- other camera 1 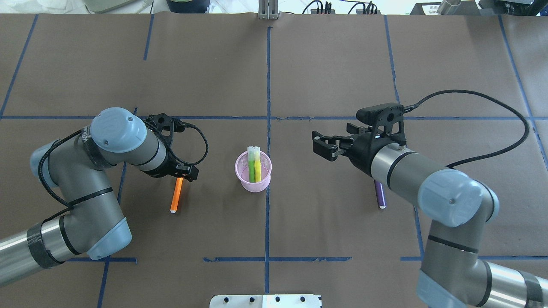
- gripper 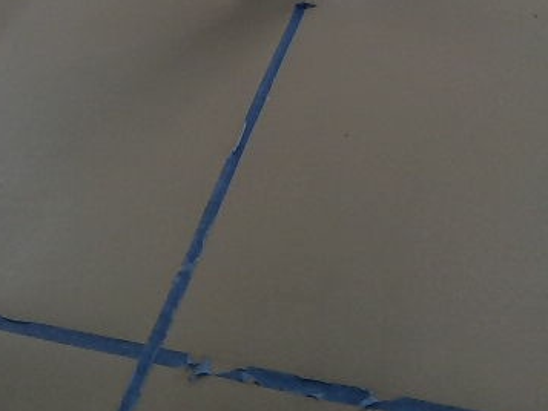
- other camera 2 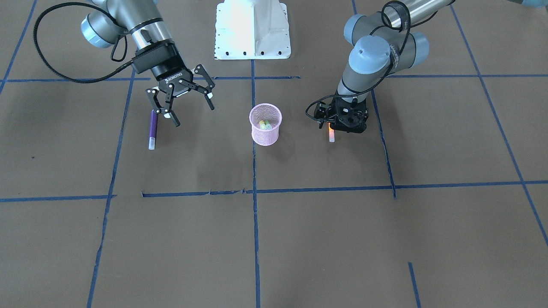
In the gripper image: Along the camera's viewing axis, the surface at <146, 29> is 64 cm out.
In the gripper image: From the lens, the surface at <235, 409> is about 38 cm away.
